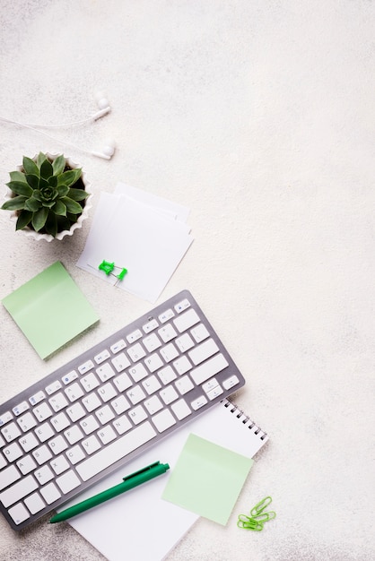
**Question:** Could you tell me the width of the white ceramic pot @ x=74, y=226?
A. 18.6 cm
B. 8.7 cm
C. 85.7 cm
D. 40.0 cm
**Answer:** B. 8.7 cm

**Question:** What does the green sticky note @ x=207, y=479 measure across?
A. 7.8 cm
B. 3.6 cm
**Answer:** A. 7.8 cm

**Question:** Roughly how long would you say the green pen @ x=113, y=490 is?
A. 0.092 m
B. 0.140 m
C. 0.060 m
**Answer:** B. 0.140 m

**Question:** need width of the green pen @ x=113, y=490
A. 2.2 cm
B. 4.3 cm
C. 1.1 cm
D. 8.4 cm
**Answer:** C. 1.1 cm

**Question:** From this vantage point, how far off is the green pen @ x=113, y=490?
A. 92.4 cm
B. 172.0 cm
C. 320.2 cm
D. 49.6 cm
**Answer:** A. 92.4 cm

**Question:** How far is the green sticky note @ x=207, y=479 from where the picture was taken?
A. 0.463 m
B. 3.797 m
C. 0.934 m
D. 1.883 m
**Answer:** C. 0.934 m

